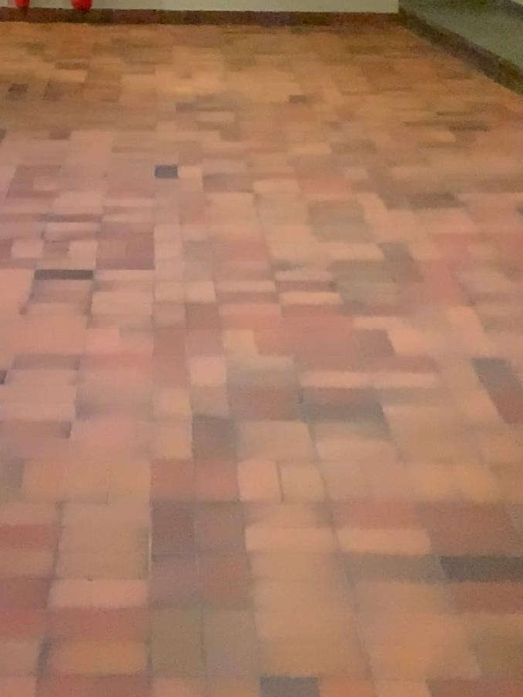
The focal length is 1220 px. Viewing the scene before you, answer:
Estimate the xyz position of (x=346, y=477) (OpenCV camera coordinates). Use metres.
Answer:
(0.20, 0.31, 2.92)

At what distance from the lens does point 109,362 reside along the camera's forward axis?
11.3 ft

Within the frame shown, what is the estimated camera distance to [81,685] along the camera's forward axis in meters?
2.18

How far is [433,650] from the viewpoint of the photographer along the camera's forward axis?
2.33 m

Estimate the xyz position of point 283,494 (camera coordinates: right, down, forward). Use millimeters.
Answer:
(49, 338, 2830)

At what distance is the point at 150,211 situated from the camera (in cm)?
469

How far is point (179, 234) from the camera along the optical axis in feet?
14.7

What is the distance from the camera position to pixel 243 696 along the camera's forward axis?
2.17 meters

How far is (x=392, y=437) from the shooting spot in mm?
3118

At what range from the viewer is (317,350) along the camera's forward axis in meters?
3.59

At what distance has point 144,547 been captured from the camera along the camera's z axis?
8.56 ft

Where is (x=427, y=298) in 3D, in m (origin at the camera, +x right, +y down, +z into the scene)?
(0.53, -0.16, 4.02)
